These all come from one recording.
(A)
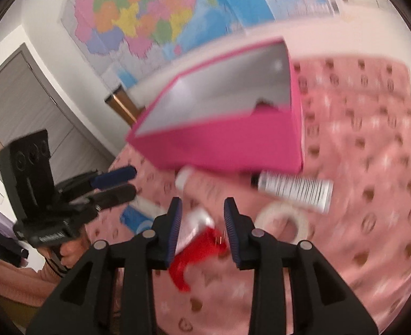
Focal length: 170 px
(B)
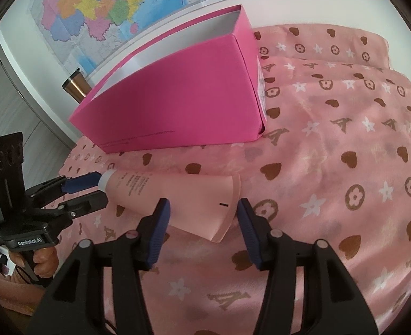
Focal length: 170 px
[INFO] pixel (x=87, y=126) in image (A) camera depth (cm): 117
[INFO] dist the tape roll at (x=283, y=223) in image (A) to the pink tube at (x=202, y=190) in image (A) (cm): 11
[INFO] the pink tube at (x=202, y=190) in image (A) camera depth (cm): 22
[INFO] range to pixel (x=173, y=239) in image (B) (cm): 13
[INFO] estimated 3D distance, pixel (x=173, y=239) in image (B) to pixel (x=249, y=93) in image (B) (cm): 13
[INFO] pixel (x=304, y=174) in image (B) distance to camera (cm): 12
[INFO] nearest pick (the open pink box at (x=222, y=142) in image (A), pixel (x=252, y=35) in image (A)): open pink box at (x=222, y=142) in image (A)
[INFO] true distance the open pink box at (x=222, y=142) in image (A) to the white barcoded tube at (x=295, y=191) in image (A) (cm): 10
